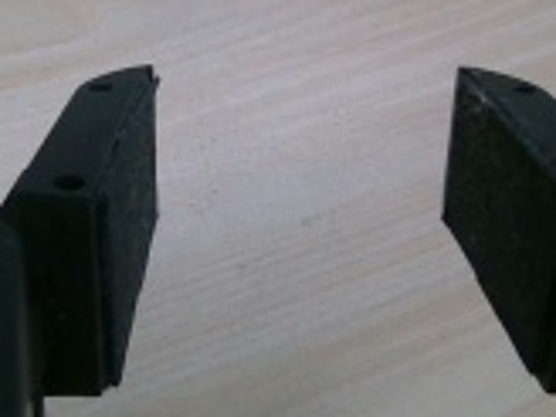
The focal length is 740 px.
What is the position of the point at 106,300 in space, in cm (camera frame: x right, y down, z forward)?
(-2.0, 1.0, 8.5)

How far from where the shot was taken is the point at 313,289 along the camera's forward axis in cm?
17.3

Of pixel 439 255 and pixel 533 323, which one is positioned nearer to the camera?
pixel 533 323

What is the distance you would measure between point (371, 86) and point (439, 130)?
22 mm

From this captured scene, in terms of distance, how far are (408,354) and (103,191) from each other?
0.356 feet

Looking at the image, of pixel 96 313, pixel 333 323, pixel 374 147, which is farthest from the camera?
pixel 374 147

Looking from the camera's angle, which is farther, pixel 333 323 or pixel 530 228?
pixel 333 323

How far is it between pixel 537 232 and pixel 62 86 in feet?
0.424

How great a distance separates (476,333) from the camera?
0.585 feet

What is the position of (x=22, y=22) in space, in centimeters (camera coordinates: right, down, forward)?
(-6.7, -4.8, 18.6)

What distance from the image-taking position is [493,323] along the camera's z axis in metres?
0.180

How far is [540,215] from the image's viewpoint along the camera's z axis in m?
0.087

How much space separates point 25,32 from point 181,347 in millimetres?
90

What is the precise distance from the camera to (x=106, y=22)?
192 millimetres

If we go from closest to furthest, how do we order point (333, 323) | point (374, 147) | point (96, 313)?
point (96, 313) < point (333, 323) < point (374, 147)

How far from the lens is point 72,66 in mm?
183

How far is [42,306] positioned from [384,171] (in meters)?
0.123

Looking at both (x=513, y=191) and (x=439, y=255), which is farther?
(x=439, y=255)

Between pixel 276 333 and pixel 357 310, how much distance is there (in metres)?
0.021

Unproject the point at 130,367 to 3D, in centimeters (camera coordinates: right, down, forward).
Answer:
(-3.1, 3.3, 15.6)

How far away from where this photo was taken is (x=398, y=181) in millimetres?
191

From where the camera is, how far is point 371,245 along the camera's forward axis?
182mm

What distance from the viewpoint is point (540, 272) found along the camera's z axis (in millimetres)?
88
